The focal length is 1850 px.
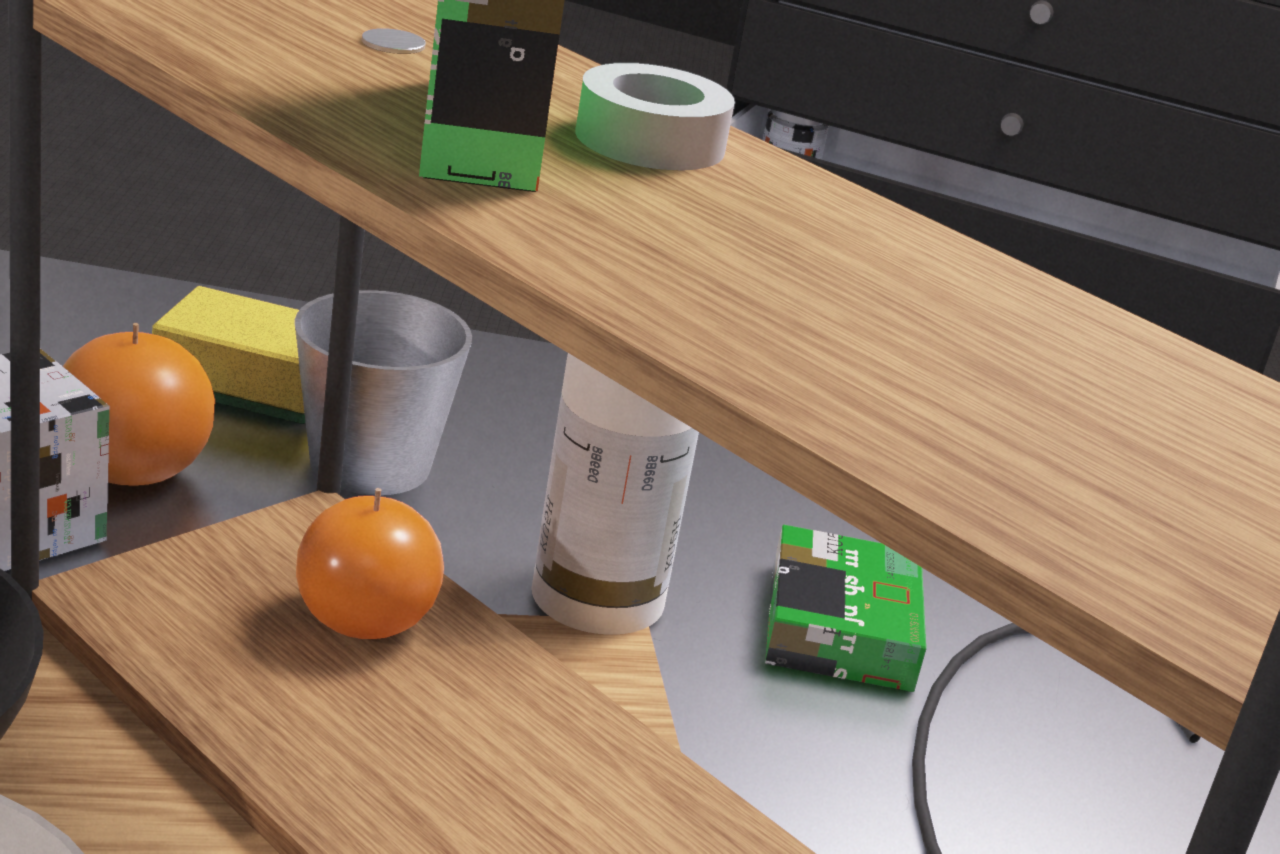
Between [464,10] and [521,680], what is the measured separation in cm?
34.0

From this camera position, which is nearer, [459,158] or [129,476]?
[459,158]

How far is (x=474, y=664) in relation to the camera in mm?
805

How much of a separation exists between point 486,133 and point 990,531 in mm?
220

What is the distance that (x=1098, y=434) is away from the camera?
495 mm

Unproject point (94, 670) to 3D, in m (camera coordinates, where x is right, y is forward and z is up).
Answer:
(-0.229, 0.777, -0.102)

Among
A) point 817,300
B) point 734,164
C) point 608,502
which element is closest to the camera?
point 817,300

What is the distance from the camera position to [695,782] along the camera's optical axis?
2.487 ft

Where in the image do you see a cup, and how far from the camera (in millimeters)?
[381,396], 904 millimeters

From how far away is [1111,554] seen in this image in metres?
0.439

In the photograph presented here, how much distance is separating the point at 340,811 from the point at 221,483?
268 millimetres

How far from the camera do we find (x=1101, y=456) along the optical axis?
48.4 cm

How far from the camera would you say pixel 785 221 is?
0.596m

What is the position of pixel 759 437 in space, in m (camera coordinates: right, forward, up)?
(0.030, 0.473, -0.003)

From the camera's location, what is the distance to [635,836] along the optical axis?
2.373 feet

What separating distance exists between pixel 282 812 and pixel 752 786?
7.91 inches

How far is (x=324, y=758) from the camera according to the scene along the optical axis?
0.735 metres

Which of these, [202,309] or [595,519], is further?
[202,309]

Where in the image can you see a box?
[846,609]
